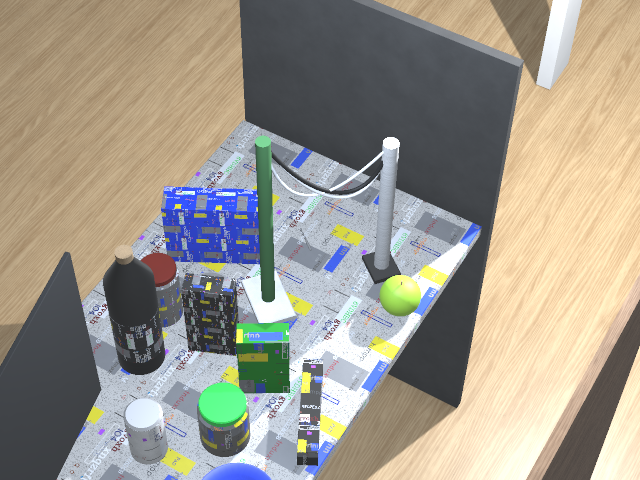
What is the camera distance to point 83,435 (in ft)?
7.404

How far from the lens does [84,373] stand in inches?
80.38

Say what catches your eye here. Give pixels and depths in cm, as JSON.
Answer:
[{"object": "jar", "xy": [223, 419], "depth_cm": 214.7}]

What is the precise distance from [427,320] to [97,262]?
977 mm

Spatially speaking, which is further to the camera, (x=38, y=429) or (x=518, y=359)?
(x=518, y=359)

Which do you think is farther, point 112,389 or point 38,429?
point 112,389

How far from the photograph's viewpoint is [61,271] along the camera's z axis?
72.37 inches

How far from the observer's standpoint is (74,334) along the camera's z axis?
6.410 feet

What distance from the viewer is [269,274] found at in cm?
235.7

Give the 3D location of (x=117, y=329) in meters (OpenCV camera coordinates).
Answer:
(-0.356, 0.158, 2.238)

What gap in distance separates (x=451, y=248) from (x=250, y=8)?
0.621 meters

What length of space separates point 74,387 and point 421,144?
0.892 m

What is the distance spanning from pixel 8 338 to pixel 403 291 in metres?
1.312

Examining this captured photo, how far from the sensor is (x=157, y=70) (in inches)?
152.89

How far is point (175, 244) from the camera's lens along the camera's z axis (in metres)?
2.460

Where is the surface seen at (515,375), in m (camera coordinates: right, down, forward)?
(0.493, 0.342, 3.208)

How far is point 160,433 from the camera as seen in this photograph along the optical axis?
2165 millimetres

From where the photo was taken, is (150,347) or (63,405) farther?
(150,347)
